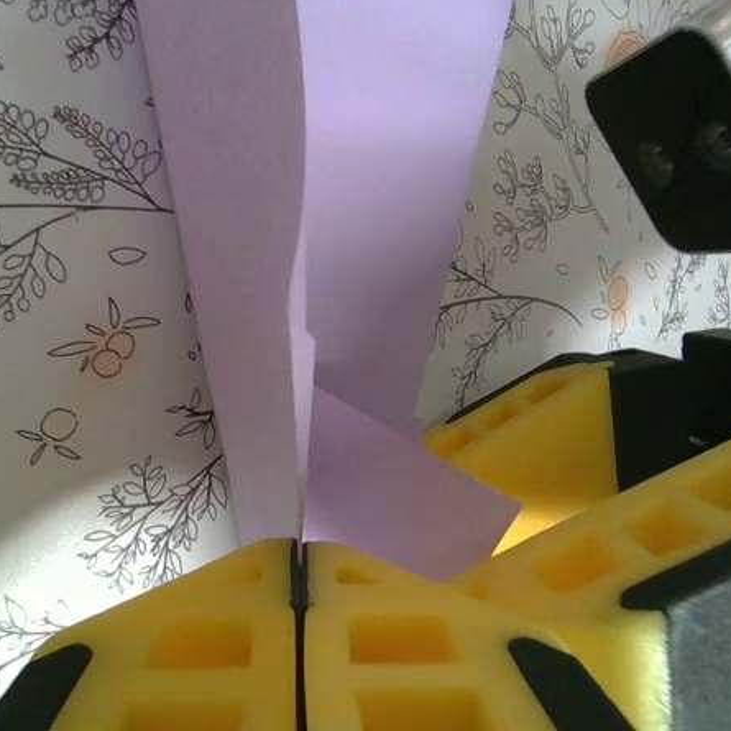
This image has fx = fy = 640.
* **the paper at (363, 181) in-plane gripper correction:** 1.5 cm right, 4.2 cm up.
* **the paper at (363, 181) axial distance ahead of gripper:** 6.9 cm.
